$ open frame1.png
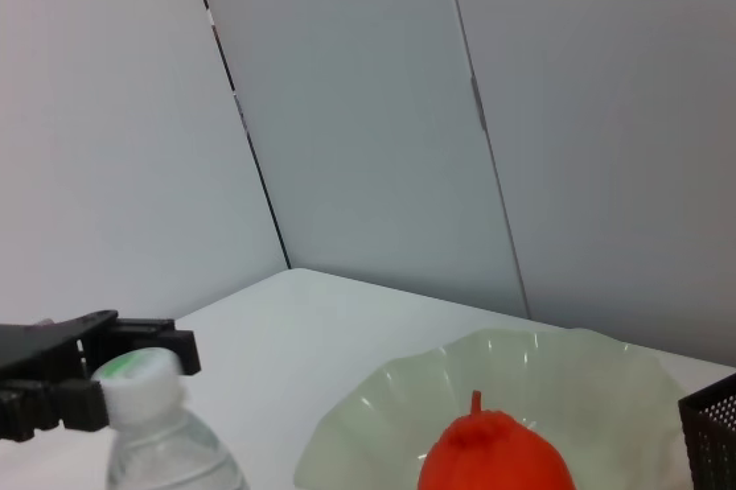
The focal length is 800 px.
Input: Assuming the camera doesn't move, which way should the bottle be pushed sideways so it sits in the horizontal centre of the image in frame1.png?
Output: right
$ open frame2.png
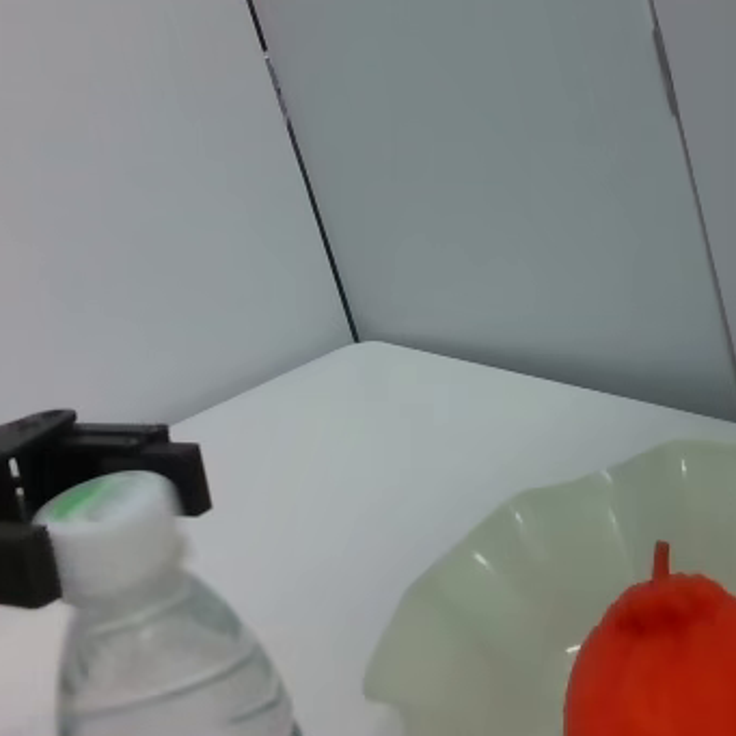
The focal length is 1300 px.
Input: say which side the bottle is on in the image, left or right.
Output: left
